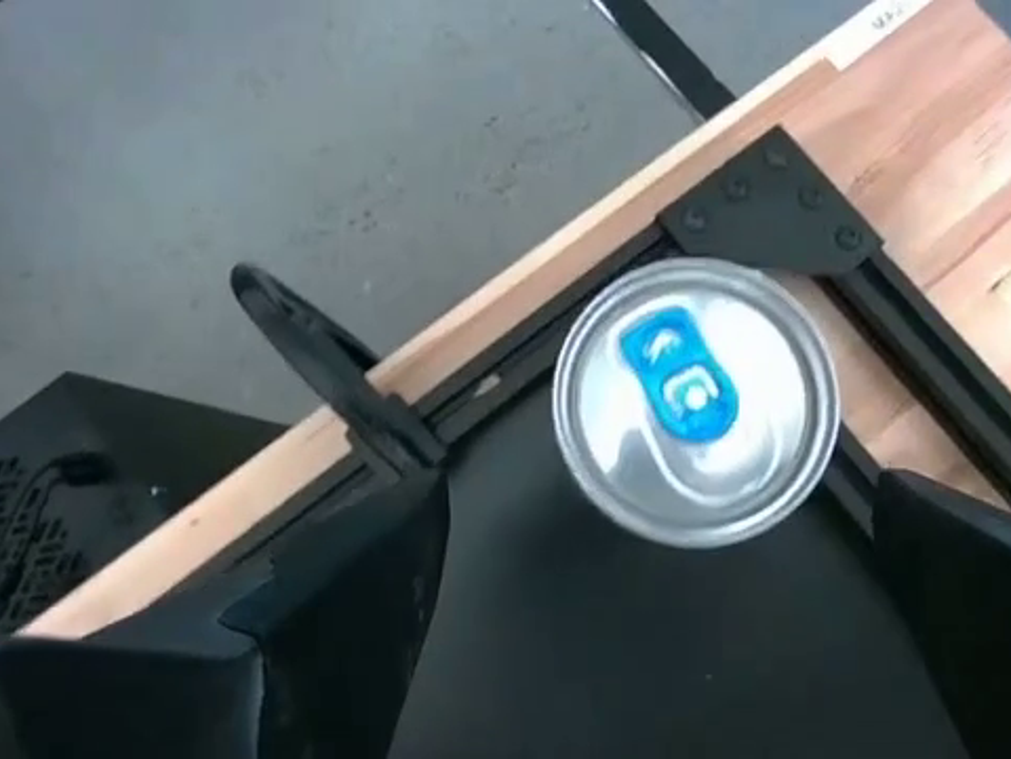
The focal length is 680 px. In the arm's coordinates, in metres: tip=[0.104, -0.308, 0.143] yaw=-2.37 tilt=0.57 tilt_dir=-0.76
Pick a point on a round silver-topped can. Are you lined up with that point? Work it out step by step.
Round silver-topped can: pixel (698, 397)
Where the gripper would land: (657, 499)
Offset right in the picture ≈ 0.008 m
Offset up in the picture ≈ 0.018 m
Picture right, in the arm's axes = (cos(yaw), sin(yaw)) = (cos(-2.37), sin(-2.37)) = (-0.717, -0.697)
Picture up, in the arm's axes = (-sin(yaw), cos(yaw)) = (0.697, -0.717)
Move = offset right × picture right + offset up × picture up = 0.008 × (-0.717, -0.697) + 0.018 × (0.697, -0.717) = (0.007, -0.018) m
Goal = tip + move = (0.104, -0.308) + (0.007, -0.018) = (0.111, -0.326) m
Length of the move = √(0.007² + (-0.018)²) = 0.019 m
Lined up (within 0.02 m)? 0.019 < 0.02, so yes
